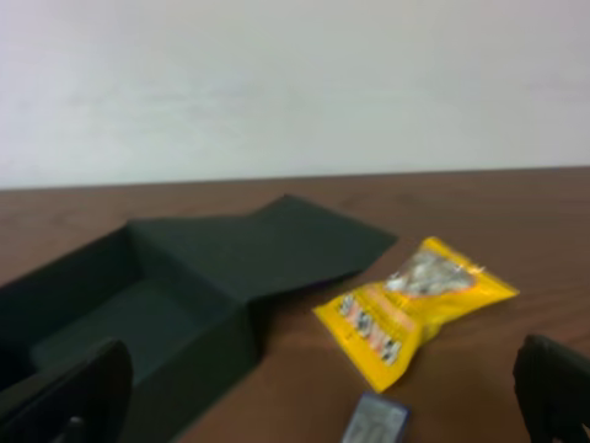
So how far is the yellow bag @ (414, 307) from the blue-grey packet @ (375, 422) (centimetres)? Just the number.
9.7
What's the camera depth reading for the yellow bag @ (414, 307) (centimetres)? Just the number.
33.3
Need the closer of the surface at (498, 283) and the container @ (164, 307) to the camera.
surface at (498, 283)
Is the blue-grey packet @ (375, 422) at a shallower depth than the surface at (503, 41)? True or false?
True
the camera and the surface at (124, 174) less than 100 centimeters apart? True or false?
True
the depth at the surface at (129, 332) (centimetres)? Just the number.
40.6
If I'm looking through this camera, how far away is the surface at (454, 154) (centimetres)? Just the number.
60.3
